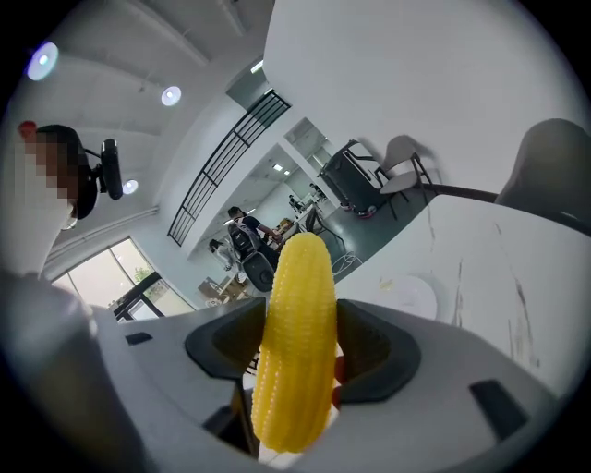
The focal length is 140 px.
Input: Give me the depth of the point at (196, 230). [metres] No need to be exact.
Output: 4.3 meters
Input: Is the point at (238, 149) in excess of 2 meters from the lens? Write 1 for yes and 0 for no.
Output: 1
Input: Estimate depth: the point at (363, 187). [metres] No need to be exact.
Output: 1.9 meters
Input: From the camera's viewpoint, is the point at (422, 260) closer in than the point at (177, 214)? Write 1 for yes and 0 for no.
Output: 1
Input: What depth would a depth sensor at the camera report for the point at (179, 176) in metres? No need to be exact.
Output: 3.7 meters
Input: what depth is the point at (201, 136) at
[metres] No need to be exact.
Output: 3.2 meters
